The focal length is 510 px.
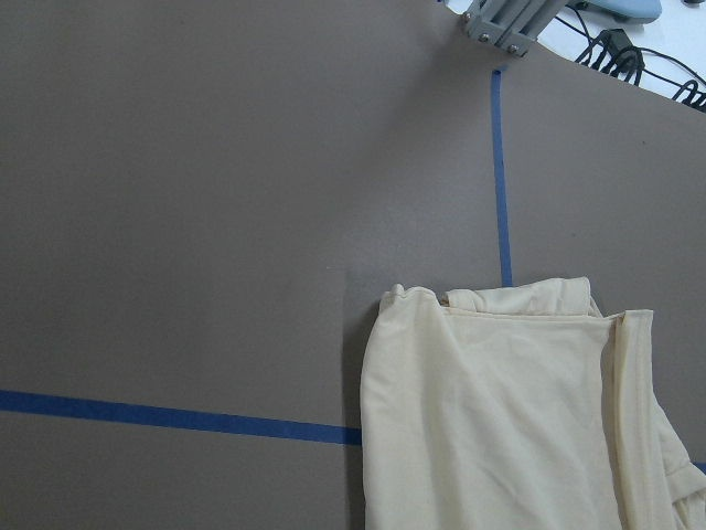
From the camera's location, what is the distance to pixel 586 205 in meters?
0.470

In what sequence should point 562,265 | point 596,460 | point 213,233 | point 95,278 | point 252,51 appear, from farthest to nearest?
point 562,265
point 252,51
point 596,460
point 213,233
point 95,278

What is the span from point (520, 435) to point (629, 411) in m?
0.101

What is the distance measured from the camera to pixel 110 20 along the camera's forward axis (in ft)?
1.195

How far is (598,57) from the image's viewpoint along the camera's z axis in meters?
0.675

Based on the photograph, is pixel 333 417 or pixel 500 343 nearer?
pixel 333 417

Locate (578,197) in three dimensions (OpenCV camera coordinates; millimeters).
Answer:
(206, -65, 470)

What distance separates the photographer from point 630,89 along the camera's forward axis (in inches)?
22.21

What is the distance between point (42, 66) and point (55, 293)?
15.7 centimetres

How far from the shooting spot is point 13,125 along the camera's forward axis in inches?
12.35

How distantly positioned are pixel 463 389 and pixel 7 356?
27.2 centimetres

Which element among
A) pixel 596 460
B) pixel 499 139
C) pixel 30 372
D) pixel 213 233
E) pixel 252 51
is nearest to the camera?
pixel 30 372

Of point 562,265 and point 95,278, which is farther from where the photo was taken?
point 562,265

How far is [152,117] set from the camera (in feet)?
1.142

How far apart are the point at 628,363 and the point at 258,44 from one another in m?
0.388

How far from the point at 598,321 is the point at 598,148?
0.623 ft

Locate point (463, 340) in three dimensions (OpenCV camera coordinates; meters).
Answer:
(0.079, 0.052, 0.366)

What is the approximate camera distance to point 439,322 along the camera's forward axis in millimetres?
361

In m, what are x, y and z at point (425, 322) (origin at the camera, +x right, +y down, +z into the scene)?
(0.050, 0.038, 0.357)

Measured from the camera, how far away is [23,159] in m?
0.308

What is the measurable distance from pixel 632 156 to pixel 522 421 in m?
0.320

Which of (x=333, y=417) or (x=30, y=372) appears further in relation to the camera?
(x=333, y=417)

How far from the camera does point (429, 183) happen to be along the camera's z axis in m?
0.413
